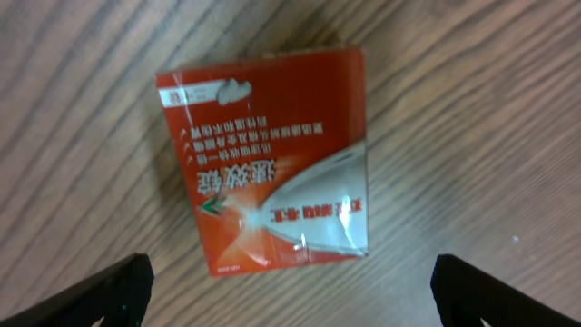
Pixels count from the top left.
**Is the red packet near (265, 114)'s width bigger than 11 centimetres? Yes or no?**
No.

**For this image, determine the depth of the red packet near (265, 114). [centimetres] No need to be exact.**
10 centimetres.

